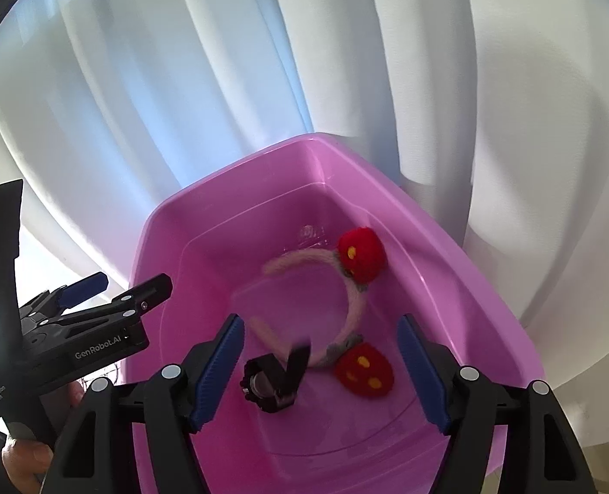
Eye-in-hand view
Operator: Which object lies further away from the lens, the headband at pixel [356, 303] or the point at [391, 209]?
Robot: The headband at pixel [356, 303], I'd say.
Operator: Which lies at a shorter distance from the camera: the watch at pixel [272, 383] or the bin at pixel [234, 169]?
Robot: Going with the watch.
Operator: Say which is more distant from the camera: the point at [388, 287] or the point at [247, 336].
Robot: The point at [247, 336], it's more distant.
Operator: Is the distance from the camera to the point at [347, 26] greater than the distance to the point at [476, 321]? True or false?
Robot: true
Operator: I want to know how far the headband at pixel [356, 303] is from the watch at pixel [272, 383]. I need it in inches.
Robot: Approximately 5.8 inches.
